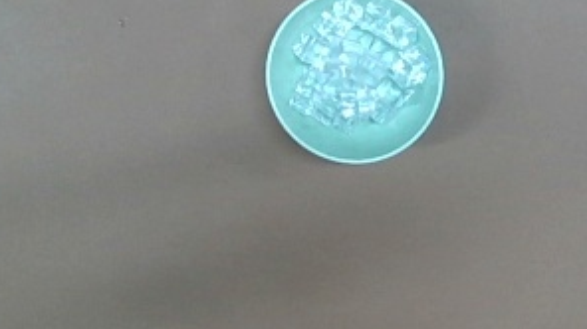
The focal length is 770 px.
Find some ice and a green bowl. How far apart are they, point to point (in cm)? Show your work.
Ice: at (352, 70), depth ≈ 59.9 cm
Green bowl: at (280, 58), depth ≈ 58.8 cm
Offset across the image ≈ 5.5 cm
Depth offset = 59.9 − 58.8 = 1.1 cm
Straight-line distance = √(offset across the image² + depth offset²) = √(5.5² + 1.1²) = 5.6 cm
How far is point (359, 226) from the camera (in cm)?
65.1
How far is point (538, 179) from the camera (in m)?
0.64
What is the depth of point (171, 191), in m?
0.65
